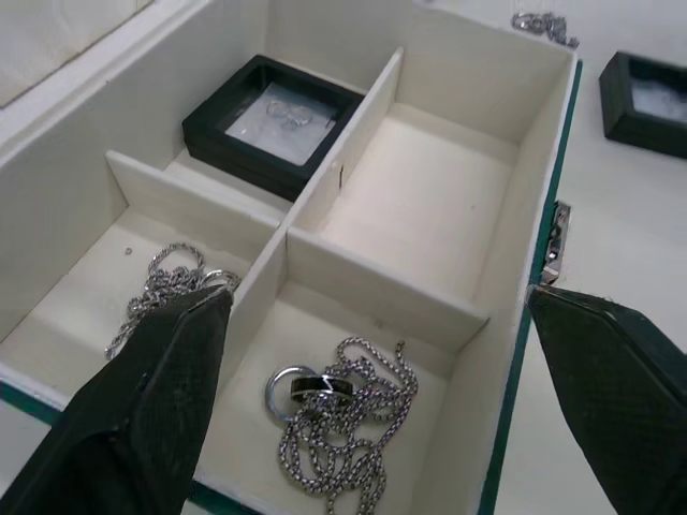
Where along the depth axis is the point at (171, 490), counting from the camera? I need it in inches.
2.6 inches
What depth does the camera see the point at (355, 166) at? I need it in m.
0.221 meters
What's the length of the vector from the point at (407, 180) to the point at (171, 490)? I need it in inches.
7.2 inches
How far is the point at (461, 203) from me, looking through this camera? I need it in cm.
21.5 centimeters
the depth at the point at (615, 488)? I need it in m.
0.069 meters
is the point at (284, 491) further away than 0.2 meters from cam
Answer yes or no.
no
